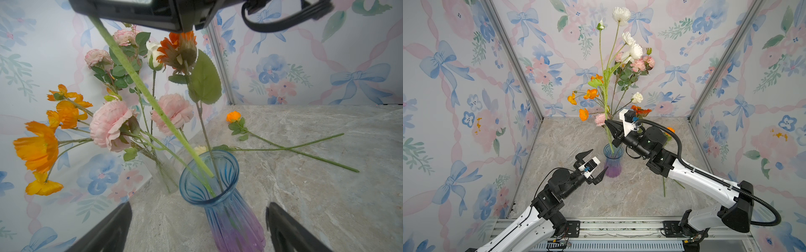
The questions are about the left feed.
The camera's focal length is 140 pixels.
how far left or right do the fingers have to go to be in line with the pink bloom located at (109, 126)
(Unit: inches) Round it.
Left: 5 in
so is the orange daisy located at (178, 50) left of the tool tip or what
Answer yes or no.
Yes
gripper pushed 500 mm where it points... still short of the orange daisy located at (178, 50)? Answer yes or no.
No
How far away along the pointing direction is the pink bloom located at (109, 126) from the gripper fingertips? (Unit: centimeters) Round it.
12 cm
